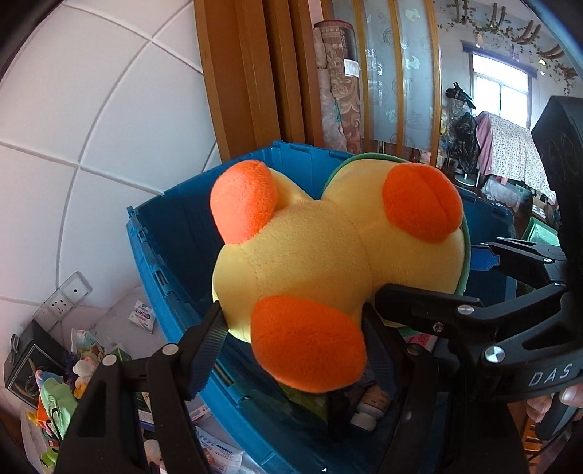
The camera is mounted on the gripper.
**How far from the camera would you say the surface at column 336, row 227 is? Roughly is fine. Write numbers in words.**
Ninety-seven millimetres.

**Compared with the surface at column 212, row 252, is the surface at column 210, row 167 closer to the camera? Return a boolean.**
False

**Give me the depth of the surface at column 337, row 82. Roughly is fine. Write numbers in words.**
Eight hundred forty-nine millimetres.

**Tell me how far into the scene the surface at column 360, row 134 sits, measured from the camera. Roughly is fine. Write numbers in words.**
One thousand fifty-one millimetres.

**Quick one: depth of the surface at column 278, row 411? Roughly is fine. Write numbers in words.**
One hundred twelve millimetres.

